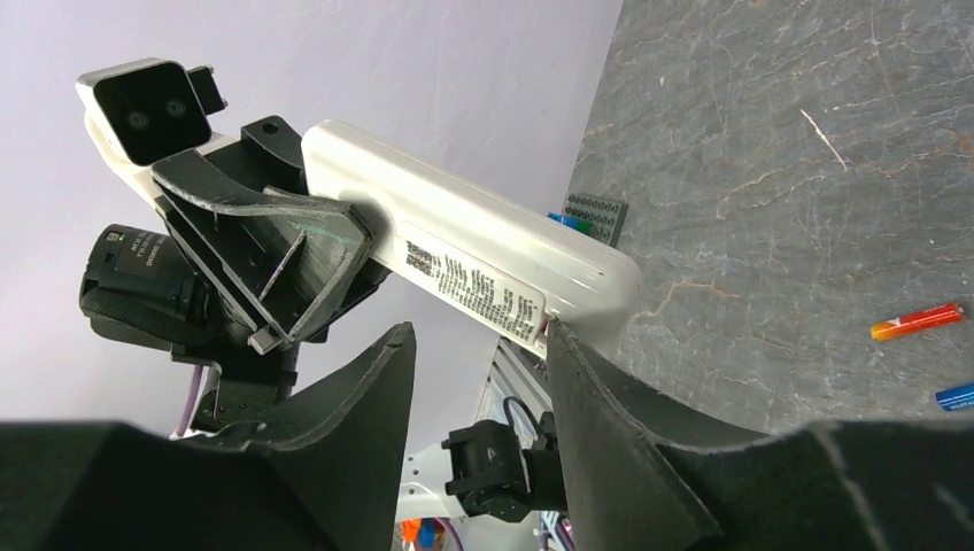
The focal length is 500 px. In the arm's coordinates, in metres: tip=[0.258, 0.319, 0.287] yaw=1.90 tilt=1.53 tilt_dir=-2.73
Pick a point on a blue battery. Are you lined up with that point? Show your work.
Blue battery: pixel (955, 398)
Going straight down, the gripper lands at: (531, 344)
Error right in the picture ≈ -0.005 m (as if seen from straight overhead; perspective puts the point's pixel right of the landing spot)
Error up in the picture ≈ 0.019 m (as if seen from straight overhead; perspective puts the point's pixel below the landing spot)
Picture right, in the arm's axes = (cos(yaw), sin(yaw)) = (cos(1.90), sin(1.90)) = (-0.323, 0.946)
Picture up, in the arm's axes = (-sin(yaw), cos(yaw)) = (-0.946, -0.323)
Move = error right * picture right + error up * picture up = -0.005 * (-0.323, 0.946) + 0.019 * (-0.946, -0.323) = (-0.016, -0.011) m
Target = tip + move = (0.258, 0.319) + (-0.016, -0.011) = (0.242, 0.308) m
Distance to move = sqrt((-0.016)^2 + (-0.011)^2) = 0.019 m
Lined up (within 0.02 m)? 0.019 < 0.02, so yes
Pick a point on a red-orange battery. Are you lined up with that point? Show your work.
Red-orange battery: pixel (944, 315)
Going straight down, the gripper lands at: (531, 344)
Error right in the picture ≈ 0.011 m
Error up in the picture ≈ 0.059 m
Picture right, in the arm's axes = (cos(yaw), sin(yaw)) = (cos(1.90), sin(1.90)) = (-0.323, 0.946)
Picture up, in the arm's axes = (-sin(yaw), cos(yaw)) = (-0.946, -0.323)
Move = error right * picture right + error up * picture up = 0.011 * (-0.323, 0.946) + 0.059 * (-0.946, -0.323) = (-0.059, -0.009) m
Target = tip + move = (0.258, 0.319) + (-0.059, -0.009) = (0.199, 0.310) m
Distance to move = sqrt((-0.059)^2 + (-0.009)^2) = 0.060 m
Lined up (within 0.02 m)? 0.060 >= 0.02, so no
